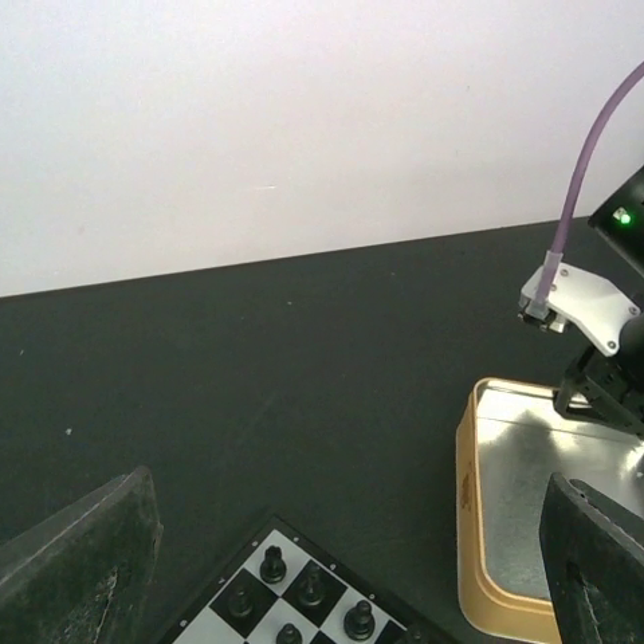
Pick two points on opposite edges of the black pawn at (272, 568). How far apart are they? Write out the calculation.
True span ≈ 2.2 cm
Endpoints: (268, 548), (275, 582)
Apparent span = √((275 - 268)² + (582 - 548)²) = 35 px
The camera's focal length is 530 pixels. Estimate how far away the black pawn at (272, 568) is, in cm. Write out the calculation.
Distance from the camera = focal length · true span / apparent span = 530 · 2.2 / 35 = 33.3 cm
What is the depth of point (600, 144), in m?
0.759
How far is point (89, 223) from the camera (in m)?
0.554
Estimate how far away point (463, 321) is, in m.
0.585
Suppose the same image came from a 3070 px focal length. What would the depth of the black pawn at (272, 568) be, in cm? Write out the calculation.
Distance from the camera = focal length · true span / apparent span = 3070 · 2.2 / 35 = 193.0 cm
